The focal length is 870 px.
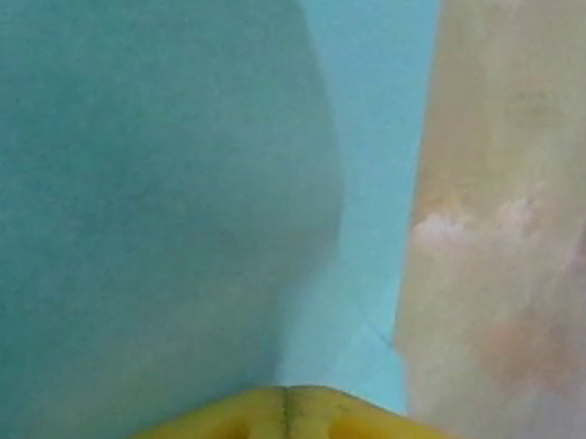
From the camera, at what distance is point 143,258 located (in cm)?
7.8

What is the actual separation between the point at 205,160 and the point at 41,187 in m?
0.018

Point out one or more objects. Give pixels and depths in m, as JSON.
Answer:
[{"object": "folded paper", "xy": [12, 129], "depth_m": 0.064}]

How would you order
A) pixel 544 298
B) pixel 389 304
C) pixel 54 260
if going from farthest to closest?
pixel 544 298 > pixel 389 304 > pixel 54 260

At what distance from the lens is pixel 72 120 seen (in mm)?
68

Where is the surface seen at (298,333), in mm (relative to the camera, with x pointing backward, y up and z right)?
(-102, -13, 1)

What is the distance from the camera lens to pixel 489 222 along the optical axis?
13.3 centimetres

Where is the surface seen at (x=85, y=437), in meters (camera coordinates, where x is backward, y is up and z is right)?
(-0.080, -0.019, -0.018)

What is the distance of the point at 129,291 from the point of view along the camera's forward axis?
7.8cm

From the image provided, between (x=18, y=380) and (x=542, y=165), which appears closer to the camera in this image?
(x=18, y=380)

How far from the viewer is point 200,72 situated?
77mm

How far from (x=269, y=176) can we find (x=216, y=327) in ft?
0.053

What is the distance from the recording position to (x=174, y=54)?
0.241ft

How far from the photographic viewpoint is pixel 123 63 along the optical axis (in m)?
0.070

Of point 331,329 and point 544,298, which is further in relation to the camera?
point 544,298

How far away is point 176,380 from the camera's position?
0.087 meters

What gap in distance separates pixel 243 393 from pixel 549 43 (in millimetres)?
75

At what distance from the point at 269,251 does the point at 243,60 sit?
0.022 m
